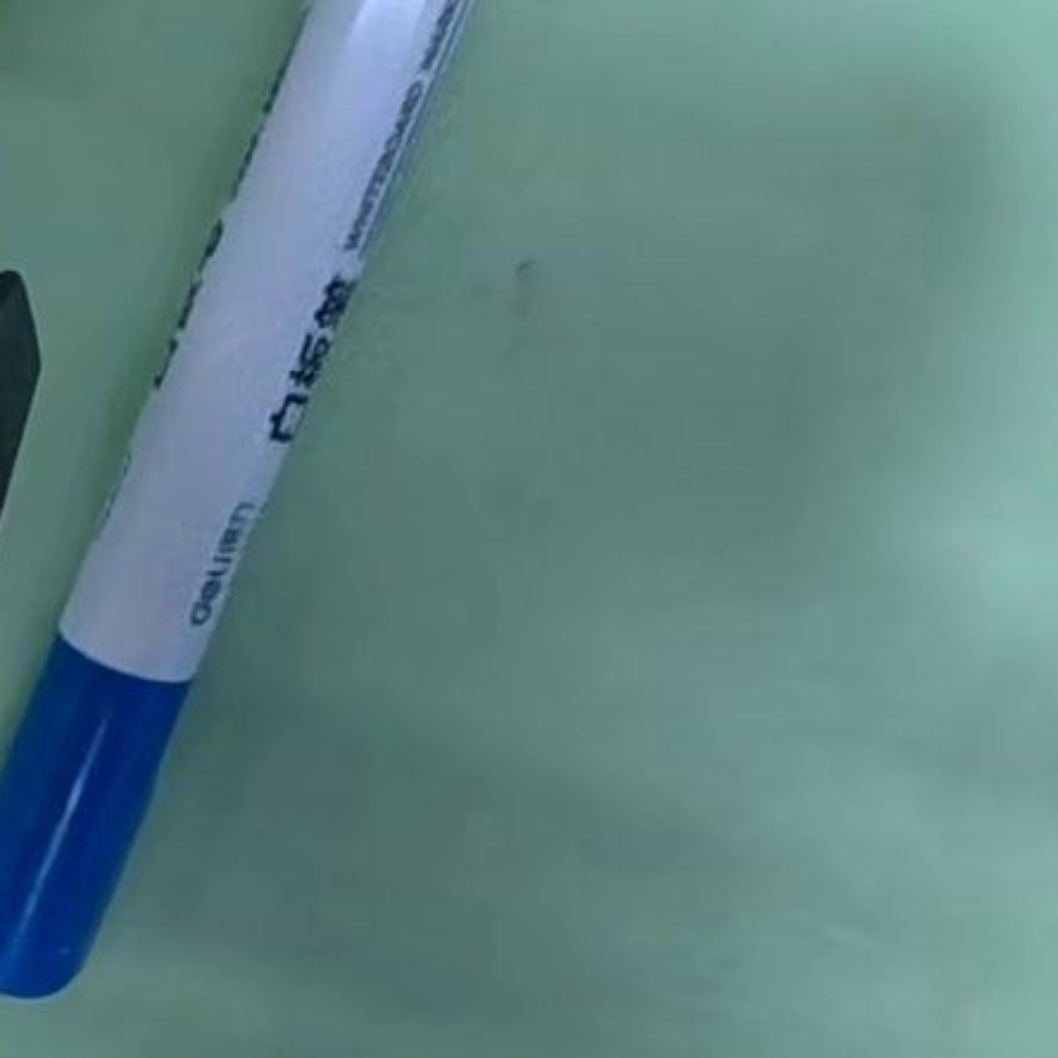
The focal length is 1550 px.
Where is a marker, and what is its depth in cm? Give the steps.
Pixel: (279, 296)
Edge pixels: (187, 313), (319, 365)
Span in the image = √((319 - 187)² + (365 - 313)²) = 142 px
Real span ≈ 1.5 cm
Depth = focal length · real span / span in the image = 1550 · 1.5 / 142 = 16.4 cm
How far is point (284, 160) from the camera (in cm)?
16.0
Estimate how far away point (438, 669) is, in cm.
18.1
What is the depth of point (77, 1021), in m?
0.182
